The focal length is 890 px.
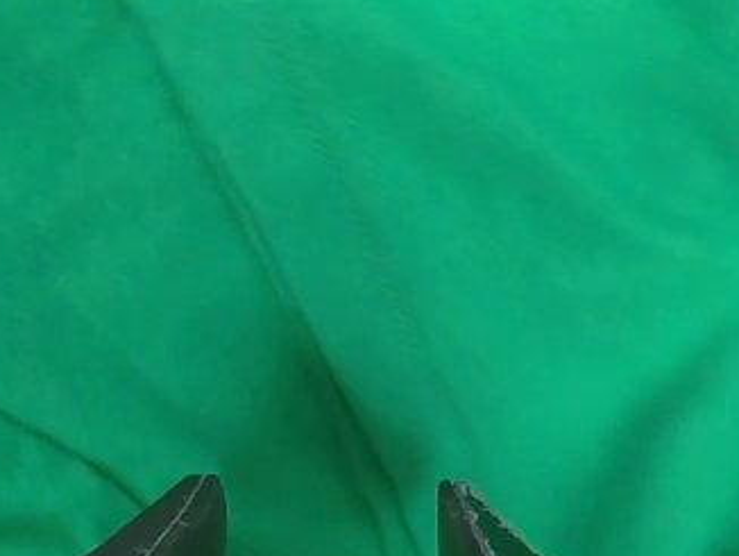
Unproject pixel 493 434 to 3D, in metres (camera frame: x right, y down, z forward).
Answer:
(0.023, 0.029, 0.159)

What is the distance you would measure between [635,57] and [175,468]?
10.4cm

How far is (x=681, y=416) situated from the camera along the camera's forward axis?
0.162 m

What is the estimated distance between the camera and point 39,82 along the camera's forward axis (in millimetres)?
138

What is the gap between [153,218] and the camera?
0.474ft

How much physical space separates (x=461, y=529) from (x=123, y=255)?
7.1 centimetres

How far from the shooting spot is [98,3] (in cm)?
13.7

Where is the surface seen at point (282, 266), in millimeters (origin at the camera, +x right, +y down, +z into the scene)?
(-15, -2, 149)

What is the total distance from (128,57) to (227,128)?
0.060 feet

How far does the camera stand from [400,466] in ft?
0.521

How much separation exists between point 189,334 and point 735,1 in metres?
0.106

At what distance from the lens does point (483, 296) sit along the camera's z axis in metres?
0.154

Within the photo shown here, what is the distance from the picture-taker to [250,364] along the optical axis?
151mm

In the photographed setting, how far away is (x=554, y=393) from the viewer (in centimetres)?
15.9

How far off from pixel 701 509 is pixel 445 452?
50 mm

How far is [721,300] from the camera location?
15.9cm

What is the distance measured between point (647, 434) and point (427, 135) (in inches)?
2.71

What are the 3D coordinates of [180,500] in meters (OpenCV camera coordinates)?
(-0.028, 0.033, 0.128)
